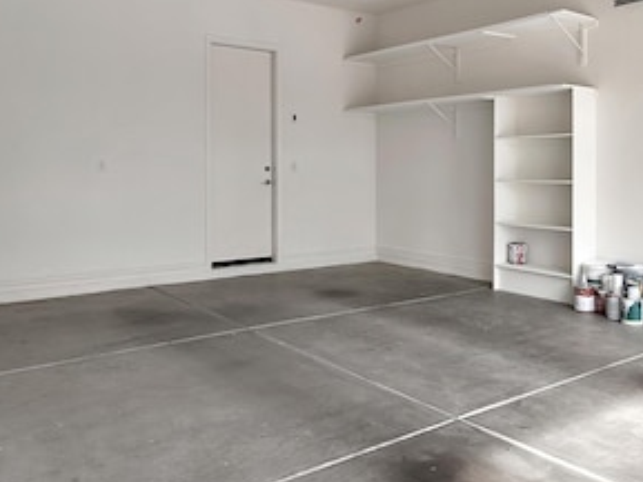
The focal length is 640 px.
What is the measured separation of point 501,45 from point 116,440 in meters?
5.31

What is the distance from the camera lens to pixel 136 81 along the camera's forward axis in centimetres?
677

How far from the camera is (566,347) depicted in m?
4.51

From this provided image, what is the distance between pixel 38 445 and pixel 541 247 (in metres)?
4.66

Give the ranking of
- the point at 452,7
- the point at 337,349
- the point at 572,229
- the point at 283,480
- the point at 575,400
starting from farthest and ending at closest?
the point at 452,7, the point at 572,229, the point at 337,349, the point at 575,400, the point at 283,480

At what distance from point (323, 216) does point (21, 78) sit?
11.9 feet

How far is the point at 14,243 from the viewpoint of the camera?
638 centimetres

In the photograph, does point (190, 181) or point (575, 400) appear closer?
point (575, 400)

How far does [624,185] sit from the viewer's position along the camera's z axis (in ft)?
18.2

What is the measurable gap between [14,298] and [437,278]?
13.6ft

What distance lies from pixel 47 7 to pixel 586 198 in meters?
5.38

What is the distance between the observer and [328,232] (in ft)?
26.9

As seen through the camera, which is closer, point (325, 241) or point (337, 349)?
point (337, 349)

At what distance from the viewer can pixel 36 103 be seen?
6.34 meters

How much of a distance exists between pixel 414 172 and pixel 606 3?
3084 mm

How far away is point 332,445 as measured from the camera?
3131mm

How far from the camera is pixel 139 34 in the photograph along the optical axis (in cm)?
671

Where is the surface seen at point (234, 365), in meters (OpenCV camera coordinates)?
(-0.52, 0.76, 4.36)

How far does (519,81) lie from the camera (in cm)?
644

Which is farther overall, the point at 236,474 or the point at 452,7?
the point at 452,7

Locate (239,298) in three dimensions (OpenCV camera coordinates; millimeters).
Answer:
(-739, 511, 6371)

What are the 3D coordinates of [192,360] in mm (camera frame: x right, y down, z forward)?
(-808, 751, 4493)

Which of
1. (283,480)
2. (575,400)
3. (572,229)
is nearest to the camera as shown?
(283,480)
